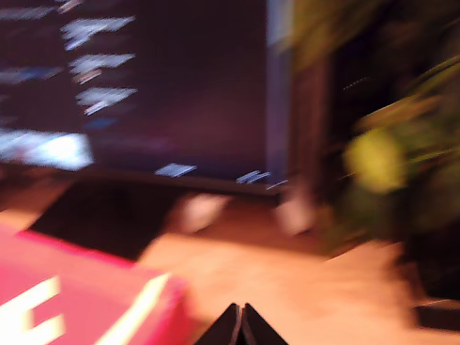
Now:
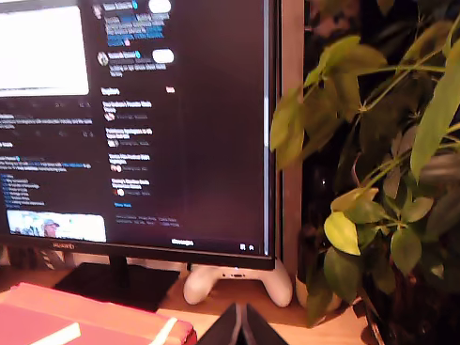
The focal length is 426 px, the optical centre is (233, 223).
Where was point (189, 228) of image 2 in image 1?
[181, 153]
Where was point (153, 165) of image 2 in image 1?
[132, 72]
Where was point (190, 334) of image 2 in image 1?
[182, 297]
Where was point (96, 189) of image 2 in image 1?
[69, 103]
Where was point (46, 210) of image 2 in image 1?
[16, 128]
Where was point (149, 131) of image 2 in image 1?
[121, 27]
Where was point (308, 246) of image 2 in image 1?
[332, 166]
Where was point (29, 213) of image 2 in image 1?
out of view
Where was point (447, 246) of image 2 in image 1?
out of view
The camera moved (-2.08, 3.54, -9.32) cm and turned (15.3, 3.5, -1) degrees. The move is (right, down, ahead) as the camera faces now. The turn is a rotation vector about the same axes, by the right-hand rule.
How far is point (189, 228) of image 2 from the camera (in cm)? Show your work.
In image 1: (181, 153)
Lens distortion: small
Corrected for the turn = (181, 153) rotated by (-15.3, -3.5, 1) degrees = (155, 266)
Shift in y = 266 - 228 = 38 px
Pixels from centre = 266 - 223 = 43 px
Depth = (focal length × move down - pixels from centre × move ahead) / shift = (426 × 3.54 - 43 × (-9.32)) / 38 = (1508.04 - (-400.76)) / 38 = 1908.8 / 38 = 50.2 cm
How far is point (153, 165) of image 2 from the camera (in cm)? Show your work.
In image 1: (132, 72)
Lens distortion: small
Corrected for the turn = (132, 72) rotated by (-15.3, -3.5, 1) degrees = (112, 188)
Shift in x = 112 - 153 = -41 px
Pixels from centre = 112 - 233 = -121 px
Depth = (focal length × move right - pixels from centre × move ahead) / shift = (426 × (-2.08) - (-121) × (-9.32)) / (-41) = (-886.08 - 1127.72) / (-41) = -2013.8 / (-41) = 49.1 cm
